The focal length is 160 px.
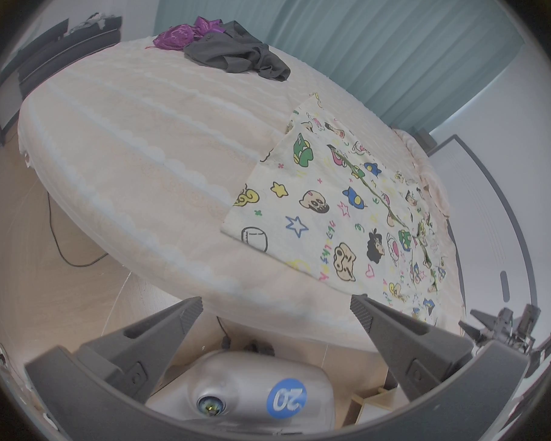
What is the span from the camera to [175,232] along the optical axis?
0.125 metres

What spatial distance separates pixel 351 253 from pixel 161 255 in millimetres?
213

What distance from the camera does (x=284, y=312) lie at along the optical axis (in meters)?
0.145

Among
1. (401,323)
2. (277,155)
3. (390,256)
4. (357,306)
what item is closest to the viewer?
(401,323)

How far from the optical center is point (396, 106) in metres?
1.063

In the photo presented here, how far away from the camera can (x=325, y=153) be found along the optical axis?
232mm

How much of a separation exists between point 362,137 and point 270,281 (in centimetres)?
55.0

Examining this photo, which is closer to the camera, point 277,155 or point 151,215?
point 151,215

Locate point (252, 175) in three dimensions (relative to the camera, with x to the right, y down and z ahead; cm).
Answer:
(-2.7, -5.2, 17.7)

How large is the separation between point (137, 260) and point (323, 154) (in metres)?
0.277

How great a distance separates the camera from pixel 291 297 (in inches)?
5.76

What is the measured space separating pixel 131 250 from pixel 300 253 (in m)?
0.170

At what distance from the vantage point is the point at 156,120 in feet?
0.512

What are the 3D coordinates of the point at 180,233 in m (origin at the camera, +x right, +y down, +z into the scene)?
(-0.084, 0.012, 0.126)

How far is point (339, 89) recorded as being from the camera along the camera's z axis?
2.586 ft

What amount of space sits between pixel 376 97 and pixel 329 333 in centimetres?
179.8

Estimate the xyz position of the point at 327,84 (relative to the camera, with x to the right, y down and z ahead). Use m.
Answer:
(0.287, -0.752, 0.679)

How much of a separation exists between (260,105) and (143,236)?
0.974 ft

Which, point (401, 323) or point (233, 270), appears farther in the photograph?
point (233, 270)

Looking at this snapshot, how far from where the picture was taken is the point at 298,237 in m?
0.168

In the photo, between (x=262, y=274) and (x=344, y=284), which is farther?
(x=344, y=284)

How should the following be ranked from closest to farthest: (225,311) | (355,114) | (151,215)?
(151,215) < (225,311) < (355,114)

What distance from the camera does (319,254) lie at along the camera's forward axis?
0.171 metres
